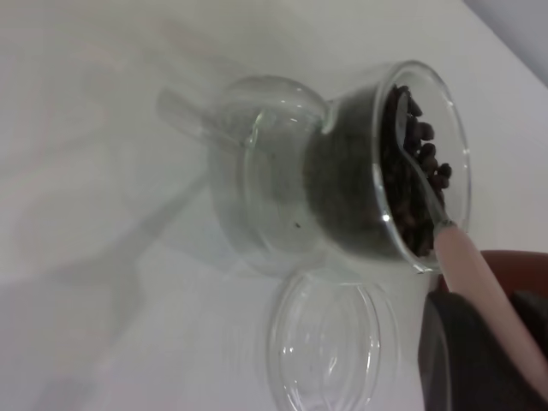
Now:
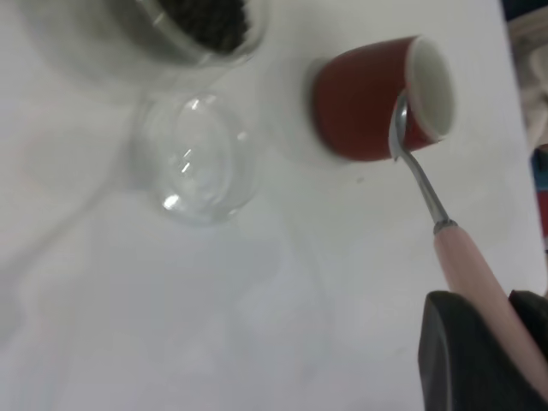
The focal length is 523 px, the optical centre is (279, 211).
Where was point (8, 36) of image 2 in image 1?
[182, 184]
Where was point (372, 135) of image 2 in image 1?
hidden
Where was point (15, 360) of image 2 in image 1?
out of view
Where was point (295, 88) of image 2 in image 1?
[421, 276]
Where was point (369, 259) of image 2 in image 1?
out of view
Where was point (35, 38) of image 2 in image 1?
[205, 190]
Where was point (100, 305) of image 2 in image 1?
out of view
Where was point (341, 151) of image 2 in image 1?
hidden
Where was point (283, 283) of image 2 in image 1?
out of view
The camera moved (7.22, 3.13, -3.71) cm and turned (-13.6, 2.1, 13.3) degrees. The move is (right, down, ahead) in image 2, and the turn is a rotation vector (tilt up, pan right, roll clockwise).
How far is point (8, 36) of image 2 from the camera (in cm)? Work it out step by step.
Same point in image 1: (182, 184)
Lens distortion: small
With the camera's turn undone = (182, 184) rotated by (13.6, -2.1, -13.3) degrees = (140, 83)
Parallax in x = 140 - 8 = 132 px
Pixels from centre = 140 - 279 = -139 px
Depth = (focal length · move right - pixels from centre · move ahead) / parallax = (523 · 7.22 - (-139) · (-3.71)) / 132 = (3776.06 - 515.69) / 132 = 3260.37 / 132 = 24.7 cm
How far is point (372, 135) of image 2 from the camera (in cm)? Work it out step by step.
Same point in image 1: hidden, so can't triangulate
Estimated depth ≈ 39.5 cm
